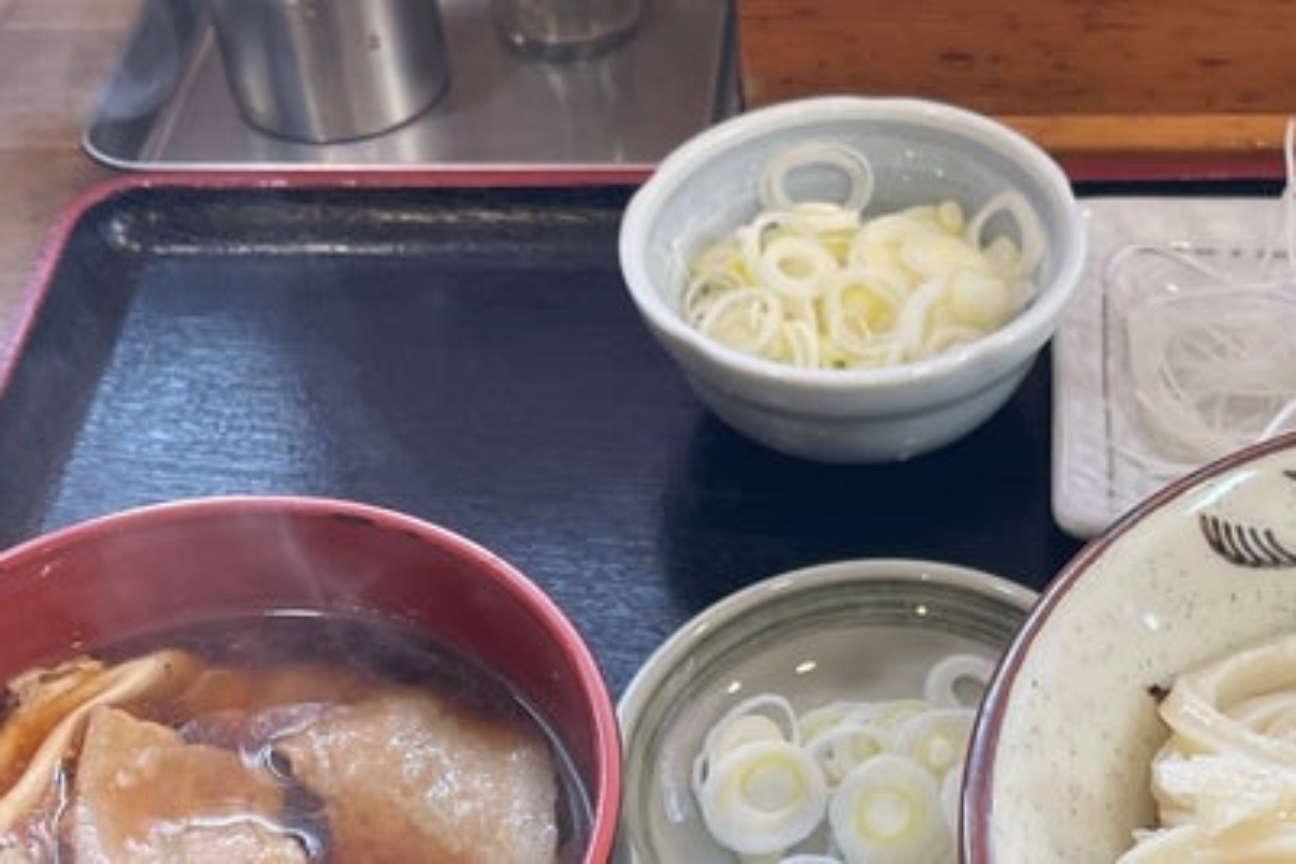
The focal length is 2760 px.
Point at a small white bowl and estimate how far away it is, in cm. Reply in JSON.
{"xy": [904, 178], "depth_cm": 59.9}
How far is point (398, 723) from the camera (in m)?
0.462
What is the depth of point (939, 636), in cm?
53.9
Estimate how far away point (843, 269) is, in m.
0.581
